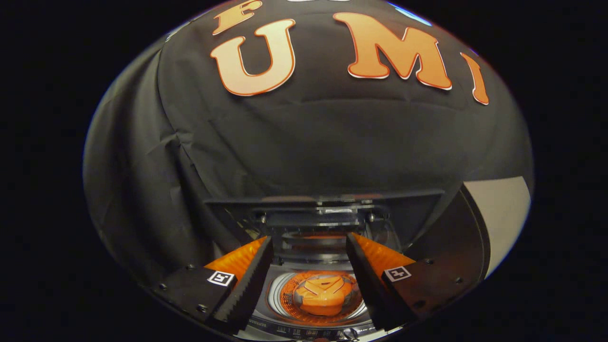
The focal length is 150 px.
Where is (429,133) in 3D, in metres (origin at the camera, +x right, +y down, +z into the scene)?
(0.392, -0.149, 0.362)

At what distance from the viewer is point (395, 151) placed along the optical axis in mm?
427

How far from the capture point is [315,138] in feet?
1.485

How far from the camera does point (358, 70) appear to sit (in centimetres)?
29.5

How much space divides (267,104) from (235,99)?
0.387 feet

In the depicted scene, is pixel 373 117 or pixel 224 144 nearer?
pixel 373 117

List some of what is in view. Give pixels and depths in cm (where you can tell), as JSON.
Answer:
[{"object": "dark washing machine", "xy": [323, 223]}, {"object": "black cloth wall", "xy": [304, 137], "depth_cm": 45.7}]

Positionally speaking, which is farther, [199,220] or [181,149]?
[199,220]

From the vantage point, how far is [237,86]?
14.36 inches

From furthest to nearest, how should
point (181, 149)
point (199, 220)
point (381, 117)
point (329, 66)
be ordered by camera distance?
point (199, 220) → point (181, 149) → point (381, 117) → point (329, 66)

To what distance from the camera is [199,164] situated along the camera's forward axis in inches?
19.82

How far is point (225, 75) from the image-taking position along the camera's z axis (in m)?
0.336

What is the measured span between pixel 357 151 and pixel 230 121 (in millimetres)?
442

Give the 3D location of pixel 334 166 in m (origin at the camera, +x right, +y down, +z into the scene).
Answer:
(0.087, -0.027, 0.503)

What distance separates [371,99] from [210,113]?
1.783ft

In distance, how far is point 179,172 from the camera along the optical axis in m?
0.455

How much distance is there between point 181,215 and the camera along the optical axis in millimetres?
453

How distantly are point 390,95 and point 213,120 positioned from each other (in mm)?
596
